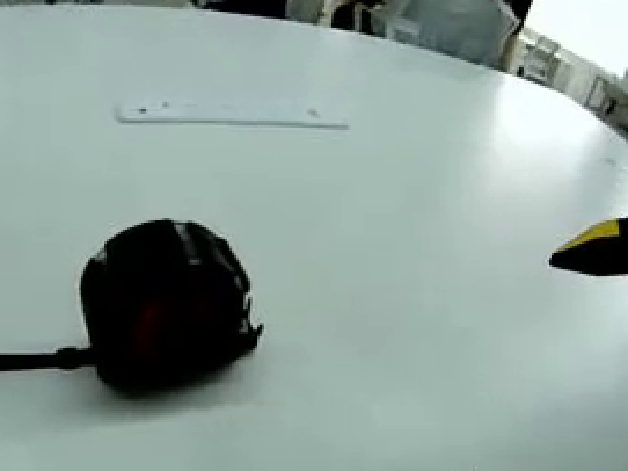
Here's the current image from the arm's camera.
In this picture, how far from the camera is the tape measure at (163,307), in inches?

Looks like 9.2 in.

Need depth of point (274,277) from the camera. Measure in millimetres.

I'd estimate 353 mm.

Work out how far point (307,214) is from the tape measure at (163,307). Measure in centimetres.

That's roughly 21.6 cm.

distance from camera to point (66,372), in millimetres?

Approximately 236 mm.

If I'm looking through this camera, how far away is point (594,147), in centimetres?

I'd estimate 109.7 cm.

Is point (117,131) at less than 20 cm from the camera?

nope

